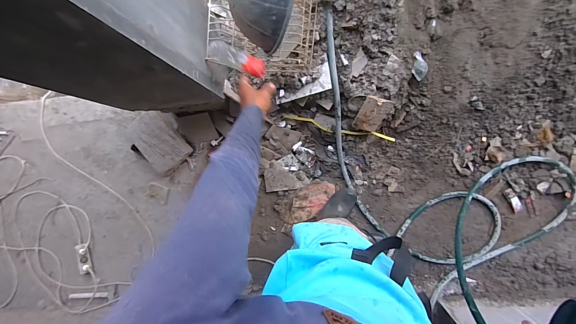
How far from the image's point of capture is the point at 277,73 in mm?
1110

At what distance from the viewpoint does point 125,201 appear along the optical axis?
1579 mm

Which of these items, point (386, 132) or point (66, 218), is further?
point (66, 218)

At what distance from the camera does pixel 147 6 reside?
2.248ft

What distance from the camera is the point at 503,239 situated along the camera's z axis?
4.328 ft

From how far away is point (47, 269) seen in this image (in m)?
1.641

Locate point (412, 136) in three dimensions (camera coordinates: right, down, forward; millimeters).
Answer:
(551, -114, 1270)

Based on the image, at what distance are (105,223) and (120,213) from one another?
0.305 feet

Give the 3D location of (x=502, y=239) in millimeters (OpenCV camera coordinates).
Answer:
(984, 357, 1320)

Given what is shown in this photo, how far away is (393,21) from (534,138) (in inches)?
34.09

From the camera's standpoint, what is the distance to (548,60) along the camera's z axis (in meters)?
1.069

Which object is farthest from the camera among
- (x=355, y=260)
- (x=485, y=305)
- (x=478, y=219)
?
(x=478, y=219)

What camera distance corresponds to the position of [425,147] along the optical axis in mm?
1287

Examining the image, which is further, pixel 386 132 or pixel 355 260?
pixel 386 132

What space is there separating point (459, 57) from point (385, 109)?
0.315 metres

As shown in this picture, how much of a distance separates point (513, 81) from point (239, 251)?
50.59 inches

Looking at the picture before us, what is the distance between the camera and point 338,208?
4.526 feet

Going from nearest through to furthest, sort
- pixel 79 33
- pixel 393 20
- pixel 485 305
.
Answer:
pixel 79 33, pixel 393 20, pixel 485 305

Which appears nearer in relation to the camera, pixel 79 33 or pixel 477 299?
pixel 79 33

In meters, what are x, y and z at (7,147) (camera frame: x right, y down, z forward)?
(-1.632, -0.082, 1.675)

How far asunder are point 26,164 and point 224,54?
157.1cm

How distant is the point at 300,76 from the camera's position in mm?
1083

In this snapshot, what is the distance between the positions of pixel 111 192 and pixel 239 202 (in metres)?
1.519
